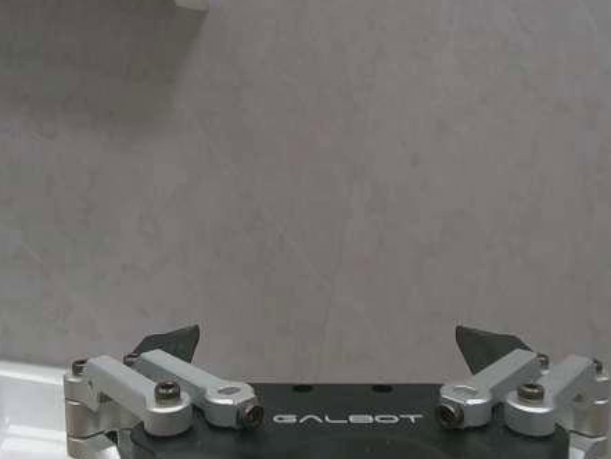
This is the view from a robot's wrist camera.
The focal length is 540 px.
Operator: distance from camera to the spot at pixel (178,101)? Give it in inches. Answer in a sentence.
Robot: Relative to the camera, the spot at pixel (178,101) sits at a depth of 19.4 inches.
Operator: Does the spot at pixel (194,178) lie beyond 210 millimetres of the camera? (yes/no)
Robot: yes
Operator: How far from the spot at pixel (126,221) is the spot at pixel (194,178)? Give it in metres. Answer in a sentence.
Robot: The spot at pixel (126,221) lies at a distance from the spot at pixel (194,178) of about 0.077 metres.
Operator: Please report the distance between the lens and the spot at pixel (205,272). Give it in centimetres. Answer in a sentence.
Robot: Measured from the camera, the spot at pixel (205,272) is 53.0 centimetres away.
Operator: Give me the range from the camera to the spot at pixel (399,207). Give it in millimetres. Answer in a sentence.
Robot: The camera is separated from the spot at pixel (399,207) by 537 millimetres.
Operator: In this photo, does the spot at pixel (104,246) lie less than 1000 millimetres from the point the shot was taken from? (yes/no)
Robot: yes
